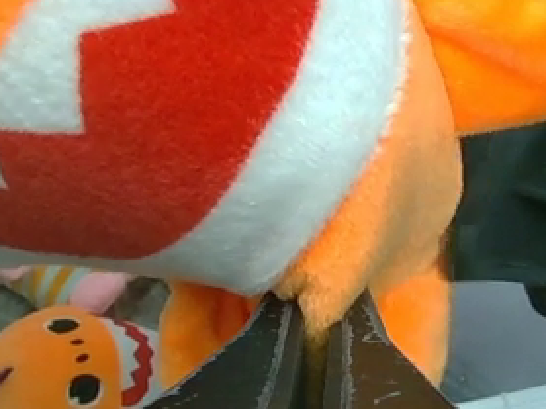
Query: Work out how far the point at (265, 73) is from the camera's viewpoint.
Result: Estimated at 10.2 centimeters.
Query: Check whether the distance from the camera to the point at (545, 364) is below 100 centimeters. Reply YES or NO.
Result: YES
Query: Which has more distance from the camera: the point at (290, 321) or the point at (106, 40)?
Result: The point at (290, 321) is further.
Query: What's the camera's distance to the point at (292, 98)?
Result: I'd say 10.6 centimeters.
